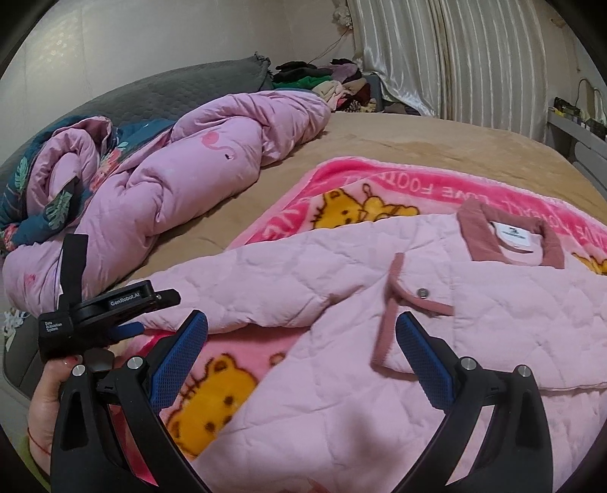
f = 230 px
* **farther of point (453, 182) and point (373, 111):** point (373, 111)
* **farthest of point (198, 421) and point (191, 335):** point (198, 421)
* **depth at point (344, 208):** 0.46 metres
